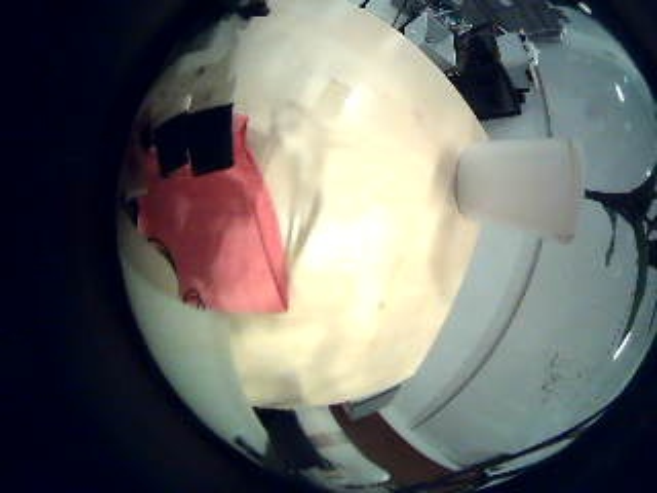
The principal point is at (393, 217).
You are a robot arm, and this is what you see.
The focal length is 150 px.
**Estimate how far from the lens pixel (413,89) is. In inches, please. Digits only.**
7

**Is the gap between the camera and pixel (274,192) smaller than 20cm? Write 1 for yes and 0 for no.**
1

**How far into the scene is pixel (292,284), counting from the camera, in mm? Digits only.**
140

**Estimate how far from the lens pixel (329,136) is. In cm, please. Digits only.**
14

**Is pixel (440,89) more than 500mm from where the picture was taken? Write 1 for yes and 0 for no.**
0

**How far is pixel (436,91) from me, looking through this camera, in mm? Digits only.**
208

